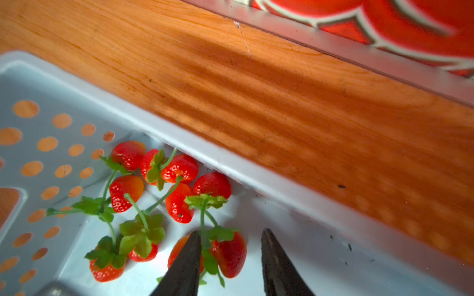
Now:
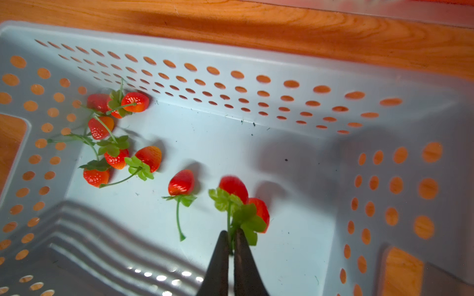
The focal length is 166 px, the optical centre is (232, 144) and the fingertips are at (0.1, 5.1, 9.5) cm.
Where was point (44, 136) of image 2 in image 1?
[43, 206]
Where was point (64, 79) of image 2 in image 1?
[88, 126]
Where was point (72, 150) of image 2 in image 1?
[79, 214]
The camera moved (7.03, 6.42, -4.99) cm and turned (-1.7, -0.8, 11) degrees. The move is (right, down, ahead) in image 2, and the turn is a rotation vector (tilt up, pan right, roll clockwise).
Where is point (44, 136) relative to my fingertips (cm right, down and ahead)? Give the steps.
Match in image 1: (43, 206)
Lens distortion: small
Corrected for the turn = (43, 206) rotated by (1.7, 0.8, -11) degrees = (65, 233)
Disparity in y = 233 - 136 = 97 px
Pixels from centre = 233 - 144 = 89 px
Depth = (focal length * move down - pixels from centre * move ahead) / disparity = (166 * 6.42 - 89 * (-4.99)) / 97 = (1065.72 - (-444.11)) / 97 = 1509.83 / 97 = 15.6 cm
Right of the camera = (x - centre x) * depth / focal length = (44 - 232) * 15.6 / 166 = -17.7 cm
Down from the camera = (y - centre y) * depth / focal length = (136 - 144) * 15.6 / 166 = -0.8 cm
From the fingertips = (right, down, depth) - fingertips = (-17.7, -0.8, 15.6) - (0.1, 5.1, 9.5) = (-17.8, -5.9, 6.1) cm
Would the fingertips close on that exact spot? no
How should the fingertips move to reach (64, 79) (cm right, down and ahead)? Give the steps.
Match in image 1: (88, 126)
Lens distortion: small
Corrected for the turn = (88, 126) rotated by (1.7, 0.8, -11) degrees = (91, 149)
Disparity in y = 149 - 79 = 70 px
Pixels from centre = 149 - 144 = 5 px
Depth = (focal length * move down - pixels from centre * move ahead) / disparity = (166 * 6.42 - 5 * (-4.99)) / 70 = (1065.72 - (-24.95)) / 70 = 1090.67 / 70 = 15.6 cm
Right of the camera: about -15.8 cm
Down from the camera: about -5.7 cm
From the fingertips = (right, down, depth) - fingertips = (-15.8, -5.7, 15.6) - (0.1, 5.1, 9.5) = (-15.9, -10.8, 6.1) cm
Would the fingertips close on that exact spot? no
